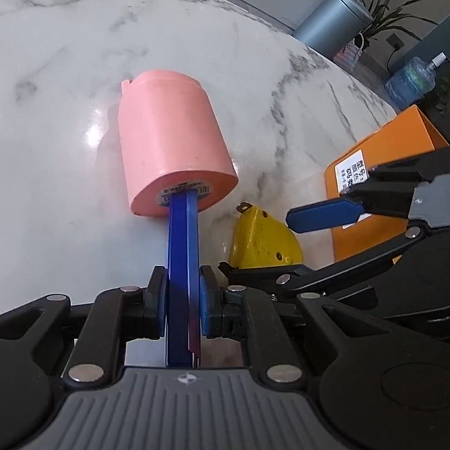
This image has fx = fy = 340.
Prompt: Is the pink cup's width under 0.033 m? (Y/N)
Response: N.

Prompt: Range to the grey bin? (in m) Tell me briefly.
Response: I'd say 1.349 m.

